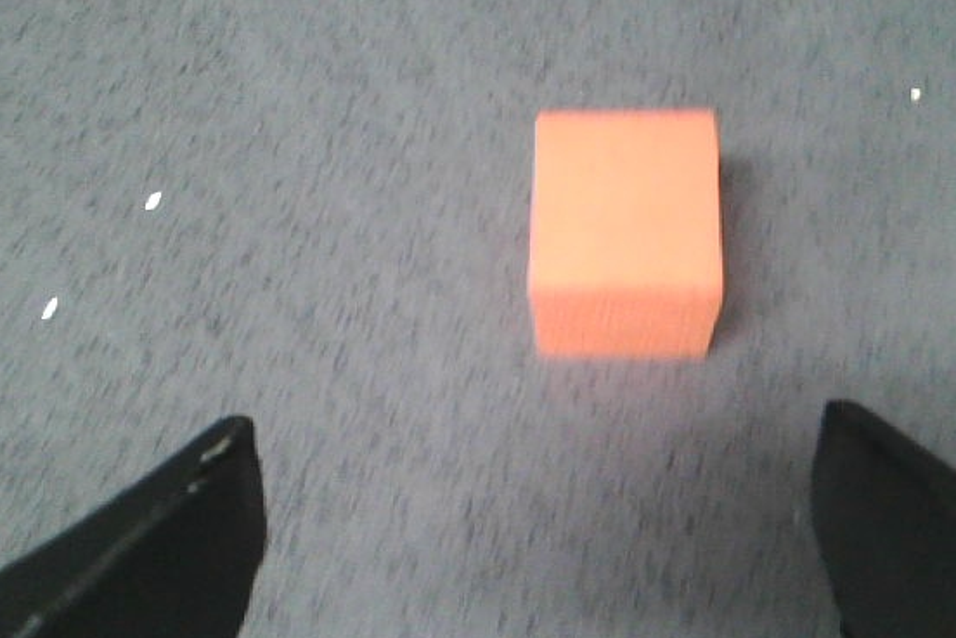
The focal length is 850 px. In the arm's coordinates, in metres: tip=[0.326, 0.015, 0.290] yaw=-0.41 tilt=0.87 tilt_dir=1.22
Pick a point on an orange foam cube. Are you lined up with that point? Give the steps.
Orange foam cube: pixel (627, 252)
Going straight down, the gripper lands at: (597, 612)
Gap right in the picture ≈ 0.016 m
Gap up in the picture ≈ 0.095 m
Picture right, in the arm's axes = (cos(yaw), sin(yaw)) = (cos(-0.41), sin(-0.41)) = (0.917, -0.399)
Picture up, in the arm's axes = (-sin(yaw), cos(yaw)) = (0.399, 0.917)
Move = gap right × picture right + gap up × picture up = 0.016 × (0.917, -0.399) + 0.095 × (0.399, 0.917) = (0.053, 0.081) m
Target = tip + move = (0.326, 0.015) + (0.053, 0.081) = (0.379, 0.096) m
Length of the move = √(0.053² + 0.081²) = 0.097 m
Lined up (within 0.02 m)? 0.097 ≥ 0.02, so no
